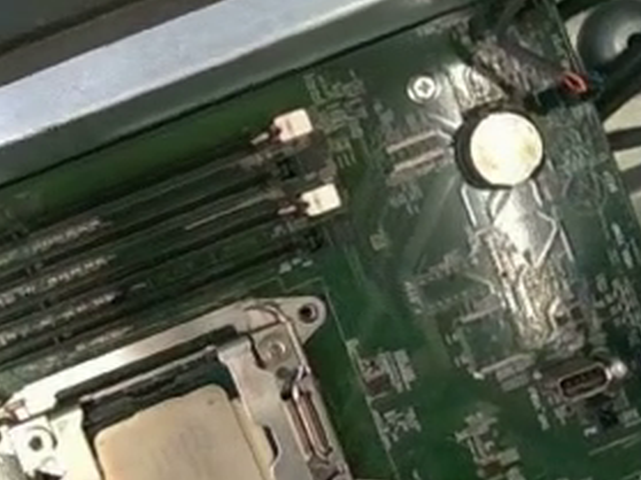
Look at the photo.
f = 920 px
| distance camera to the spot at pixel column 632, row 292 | 27.3 centimeters |
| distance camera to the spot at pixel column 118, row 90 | 10.1 centimeters |
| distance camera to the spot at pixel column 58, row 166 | 24.2 centimeters |
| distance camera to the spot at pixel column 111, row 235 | 24.4 centimeters |
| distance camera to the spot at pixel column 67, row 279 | 24.3 centimeters |
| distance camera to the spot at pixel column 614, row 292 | 27.2 centimeters |
